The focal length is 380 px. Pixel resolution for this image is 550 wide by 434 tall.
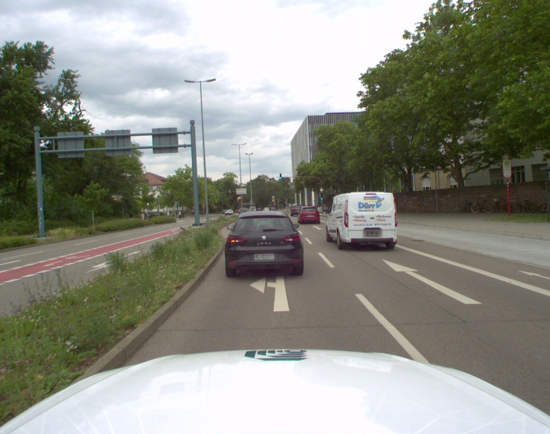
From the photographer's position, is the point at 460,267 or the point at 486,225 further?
the point at 486,225

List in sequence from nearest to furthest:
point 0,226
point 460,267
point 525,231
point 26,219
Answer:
point 460,267 < point 525,231 < point 0,226 < point 26,219

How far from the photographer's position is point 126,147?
2631 cm

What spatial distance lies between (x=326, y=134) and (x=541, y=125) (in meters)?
50.5

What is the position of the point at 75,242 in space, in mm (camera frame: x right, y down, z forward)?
(-13297, 1661, 25189)

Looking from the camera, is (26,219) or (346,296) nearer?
(346,296)

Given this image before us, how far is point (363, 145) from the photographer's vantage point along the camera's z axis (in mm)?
36294

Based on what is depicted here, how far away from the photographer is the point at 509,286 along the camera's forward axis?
6.86 m

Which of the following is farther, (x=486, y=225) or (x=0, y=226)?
(x=0, y=226)

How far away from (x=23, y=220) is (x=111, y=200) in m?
26.6

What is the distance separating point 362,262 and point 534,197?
22880 mm

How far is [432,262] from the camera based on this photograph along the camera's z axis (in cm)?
997

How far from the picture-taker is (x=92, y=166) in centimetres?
4867

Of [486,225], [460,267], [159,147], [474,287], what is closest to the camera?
[474,287]

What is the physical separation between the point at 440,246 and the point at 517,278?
626 centimetres

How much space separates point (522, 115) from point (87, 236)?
3053 centimetres

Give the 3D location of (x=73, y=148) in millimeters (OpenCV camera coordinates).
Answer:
(-14028, -4720, 26026)

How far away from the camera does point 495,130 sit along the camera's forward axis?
75.2ft

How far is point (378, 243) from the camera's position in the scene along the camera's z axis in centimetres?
1205

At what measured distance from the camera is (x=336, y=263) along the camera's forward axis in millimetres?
10183

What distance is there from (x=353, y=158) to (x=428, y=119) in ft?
49.7

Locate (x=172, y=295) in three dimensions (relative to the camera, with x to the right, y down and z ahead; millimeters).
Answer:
(-1701, 1281, 6282)

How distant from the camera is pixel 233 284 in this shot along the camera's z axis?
7.59 m
